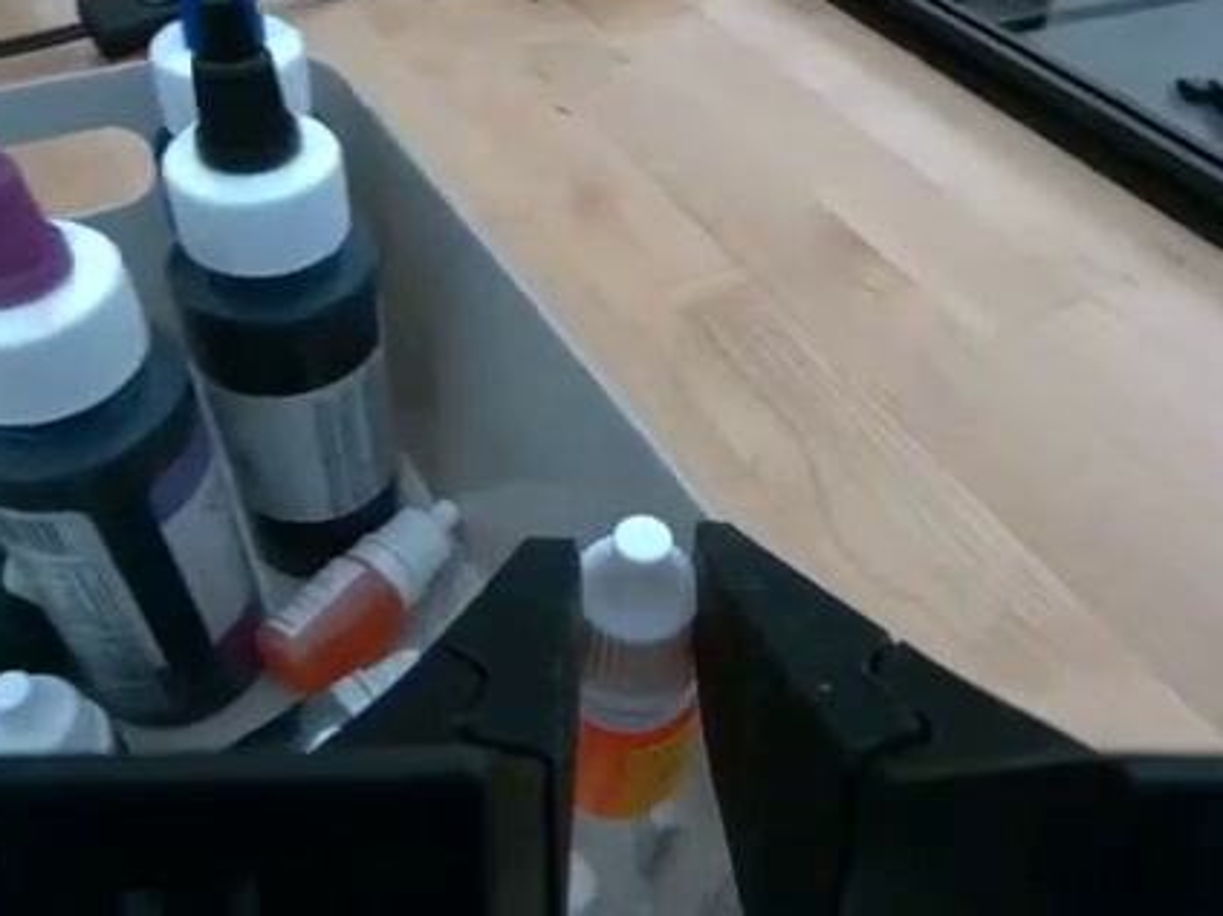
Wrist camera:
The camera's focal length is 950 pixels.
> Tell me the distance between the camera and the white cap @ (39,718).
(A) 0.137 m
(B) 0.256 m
A
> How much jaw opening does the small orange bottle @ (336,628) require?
0.021 m.
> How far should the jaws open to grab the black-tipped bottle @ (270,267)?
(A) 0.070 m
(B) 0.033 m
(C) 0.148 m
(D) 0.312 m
B
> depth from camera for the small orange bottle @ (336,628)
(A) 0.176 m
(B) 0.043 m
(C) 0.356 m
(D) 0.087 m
A
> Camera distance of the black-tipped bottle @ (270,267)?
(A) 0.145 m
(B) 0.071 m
A
